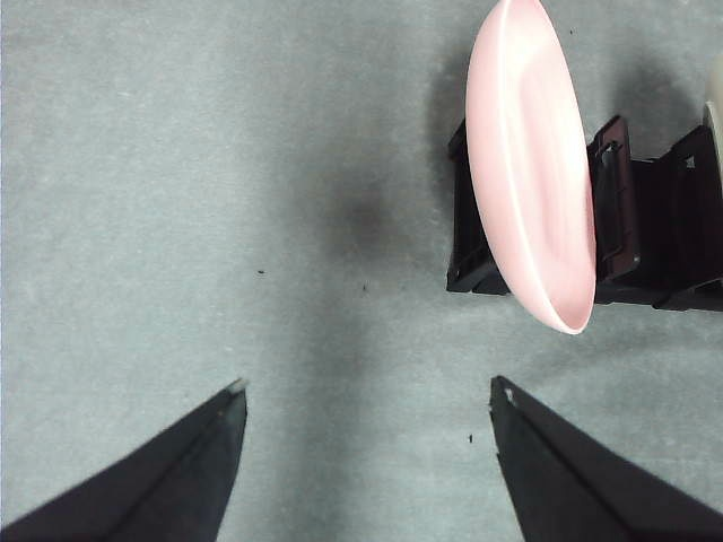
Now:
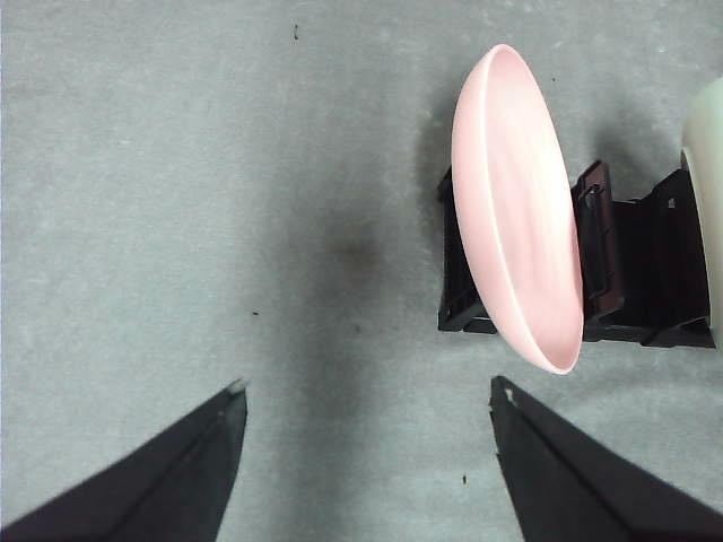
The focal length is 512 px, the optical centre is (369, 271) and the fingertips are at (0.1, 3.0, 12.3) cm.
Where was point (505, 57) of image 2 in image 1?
[523, 7]
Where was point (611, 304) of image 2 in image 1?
[625, 264]
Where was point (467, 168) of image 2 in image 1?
[482, 125]
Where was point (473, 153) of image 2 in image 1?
[488, 109]
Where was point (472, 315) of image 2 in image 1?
[481, 276]
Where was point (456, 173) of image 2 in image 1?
[471, 130]
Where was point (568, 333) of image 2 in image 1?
[580, 295]
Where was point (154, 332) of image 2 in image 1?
[159, 289]
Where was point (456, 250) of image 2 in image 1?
[467, 209]
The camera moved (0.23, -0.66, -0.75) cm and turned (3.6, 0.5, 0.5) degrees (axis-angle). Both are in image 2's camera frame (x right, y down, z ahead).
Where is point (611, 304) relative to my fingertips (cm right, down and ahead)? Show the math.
In image 1: (625, 264)
Lens distortion: small, but the point shifts too little to triangulate reliably
Estimated depth ≈ 33.7 cm
Right of the camera = (x - centre x) × depth / focal length = (611 - 369) × 33.7 / 512 = 15.9 cm
Down from the camera = (y - centre y) × depth / focal length = (304 - 271) × 33.7 / 512 = 2.2 cm
From the fingertips = (right, down, depth) - fingertips = (15.9, 2.2, 33.7) - (0.1, 3.0, 12.3) = (15.8, -0.8, 21.4) cm
Would closing now pinch that exact spot? no
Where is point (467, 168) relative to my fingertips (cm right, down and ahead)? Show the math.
In image 1: (482, 125)
Lens distortion: small
With the camera's turn undone = (482, 125) rotated by (-3.6, -0.5, -0.5) degrees = (474, 159)
Shift in y = 159 - 168 = -9 px, too small to triangulate
Estimated depth ≈ 25.0 cm
Right of the camera = (x - centre x) × depth / focal length = (467 - 369) × 25.0 / 512 = 4.8 cm
Down from the camera = (y - centre y) × depth / focal length = (168 - 271) × 25.0 / 512 = -5.0 cm
From the fingertips = (right, down, depth) - fingertips = (4.8, -5.0, 25.0) - (0.1, 3.0, 12.3) = (4.7, -8.0, 12.7) cm
Would closing now pinch that exact spot? no
